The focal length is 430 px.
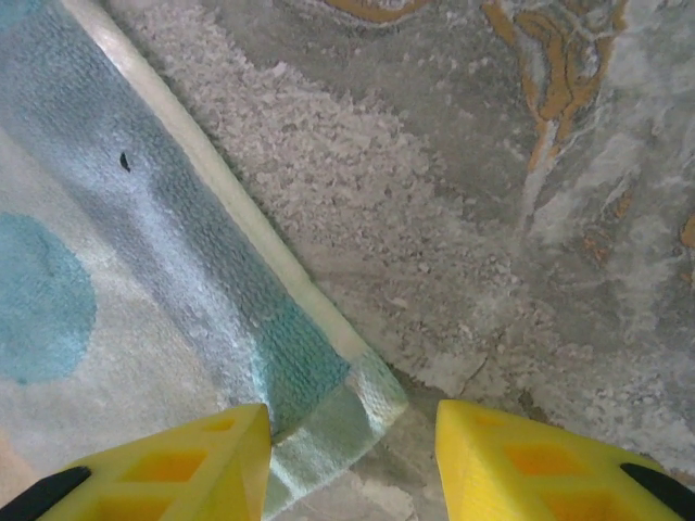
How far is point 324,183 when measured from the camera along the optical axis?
94 mm

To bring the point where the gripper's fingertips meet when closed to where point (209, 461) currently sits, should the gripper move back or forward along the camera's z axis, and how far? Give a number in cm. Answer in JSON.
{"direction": "back", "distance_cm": 2.6}

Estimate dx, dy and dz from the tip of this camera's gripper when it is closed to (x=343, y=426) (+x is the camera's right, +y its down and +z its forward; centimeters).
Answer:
(-0.2, 0.3, 0.5)

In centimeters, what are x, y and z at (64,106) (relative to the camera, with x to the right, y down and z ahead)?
(-7.1, -3.9, 10.5)

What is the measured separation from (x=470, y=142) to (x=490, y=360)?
47mm

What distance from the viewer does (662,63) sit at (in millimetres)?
80

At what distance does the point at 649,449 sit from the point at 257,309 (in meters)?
0.089

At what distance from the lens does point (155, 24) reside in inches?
3.87

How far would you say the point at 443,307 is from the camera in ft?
0.302

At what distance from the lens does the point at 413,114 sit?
89 millimetres

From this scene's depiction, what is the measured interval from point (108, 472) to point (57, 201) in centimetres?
7.6

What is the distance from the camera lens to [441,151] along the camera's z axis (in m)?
0.089

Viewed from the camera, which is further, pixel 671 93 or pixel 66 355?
pixel 66 355

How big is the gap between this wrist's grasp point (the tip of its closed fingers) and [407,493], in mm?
23

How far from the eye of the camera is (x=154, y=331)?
0.106 metres

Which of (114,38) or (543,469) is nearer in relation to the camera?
(543,469)

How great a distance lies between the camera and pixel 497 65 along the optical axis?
3.36 inches

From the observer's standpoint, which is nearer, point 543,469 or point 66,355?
point 543,469

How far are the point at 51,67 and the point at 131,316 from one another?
0.065 metres

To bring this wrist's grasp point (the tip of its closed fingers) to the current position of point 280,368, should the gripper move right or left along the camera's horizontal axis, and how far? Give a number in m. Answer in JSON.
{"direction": "left", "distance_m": 0.017}

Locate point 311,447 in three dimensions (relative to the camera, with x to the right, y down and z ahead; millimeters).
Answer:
(-9, 45, 101)

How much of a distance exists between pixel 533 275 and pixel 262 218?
6.1cm

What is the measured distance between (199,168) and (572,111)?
0.082 meters

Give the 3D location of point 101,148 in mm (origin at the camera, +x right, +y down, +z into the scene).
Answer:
(-61, -28, 104)

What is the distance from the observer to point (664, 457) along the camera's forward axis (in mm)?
86
